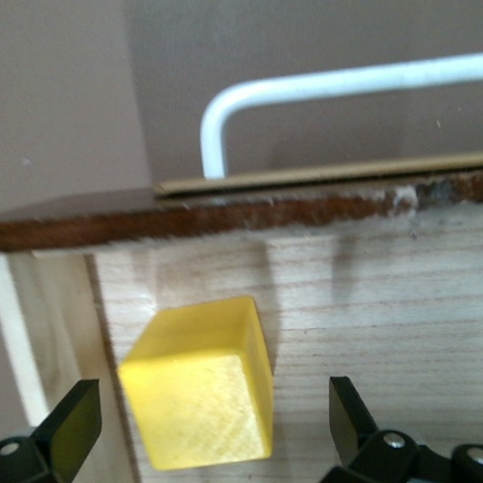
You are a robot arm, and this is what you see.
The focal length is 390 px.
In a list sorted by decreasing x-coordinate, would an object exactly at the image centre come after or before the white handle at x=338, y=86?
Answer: After
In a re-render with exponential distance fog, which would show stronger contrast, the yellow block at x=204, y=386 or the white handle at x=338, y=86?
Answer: The yellow block
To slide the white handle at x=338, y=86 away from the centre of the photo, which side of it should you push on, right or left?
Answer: Left
